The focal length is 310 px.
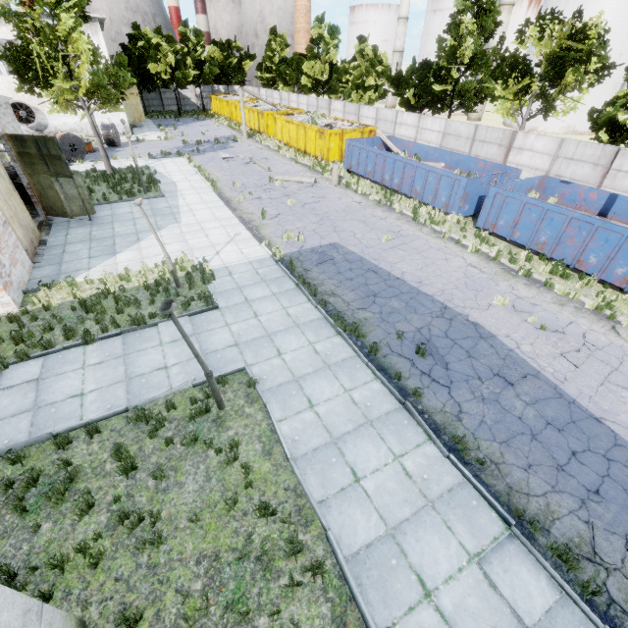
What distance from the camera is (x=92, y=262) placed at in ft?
43.2

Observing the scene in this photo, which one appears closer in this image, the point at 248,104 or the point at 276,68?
the point at 248,104

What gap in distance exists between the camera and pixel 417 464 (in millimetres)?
6707

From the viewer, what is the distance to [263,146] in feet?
107

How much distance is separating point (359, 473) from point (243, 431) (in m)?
2.73

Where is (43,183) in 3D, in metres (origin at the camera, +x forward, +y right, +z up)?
(15.50, -13.34, 6.47)

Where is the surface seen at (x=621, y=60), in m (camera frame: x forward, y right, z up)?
(38.38, 37.60, 31.00)

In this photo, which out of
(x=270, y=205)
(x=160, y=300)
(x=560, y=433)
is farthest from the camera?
(x=270, y=205)

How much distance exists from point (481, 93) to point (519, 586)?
1227 inches

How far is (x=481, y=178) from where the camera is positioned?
16.6m

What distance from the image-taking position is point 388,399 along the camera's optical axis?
26.3 feet

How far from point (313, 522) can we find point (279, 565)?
2.84 feet

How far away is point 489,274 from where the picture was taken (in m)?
13.1

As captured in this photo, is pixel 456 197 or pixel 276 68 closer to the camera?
pixel 456 197

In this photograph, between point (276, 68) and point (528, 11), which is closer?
point (276, 68)

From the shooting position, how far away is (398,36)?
5969 centimetres

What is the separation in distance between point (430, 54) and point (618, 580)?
72.5 meters

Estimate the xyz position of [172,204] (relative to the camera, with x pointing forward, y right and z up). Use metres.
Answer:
(18.73, -8.46, 6.53)

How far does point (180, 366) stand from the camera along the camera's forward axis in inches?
344

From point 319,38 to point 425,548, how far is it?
48.7 meters

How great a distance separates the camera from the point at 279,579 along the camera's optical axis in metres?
5.16

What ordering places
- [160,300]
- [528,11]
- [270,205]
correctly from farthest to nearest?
[528,11], [270,205], [160,300]

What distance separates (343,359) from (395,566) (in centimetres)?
481
